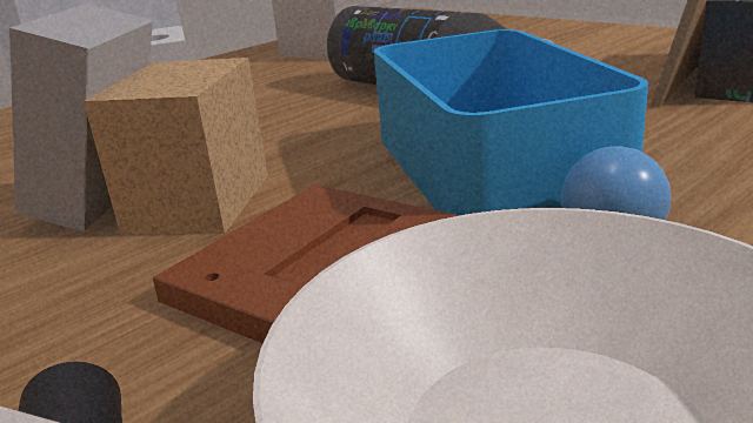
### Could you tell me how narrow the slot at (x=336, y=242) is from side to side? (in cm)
About 2 cm

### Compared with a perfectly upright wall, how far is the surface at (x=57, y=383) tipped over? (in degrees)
About 90°

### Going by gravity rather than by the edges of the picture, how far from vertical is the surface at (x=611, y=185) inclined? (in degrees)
About 38°

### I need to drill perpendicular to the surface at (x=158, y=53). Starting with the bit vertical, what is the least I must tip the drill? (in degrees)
About 90°

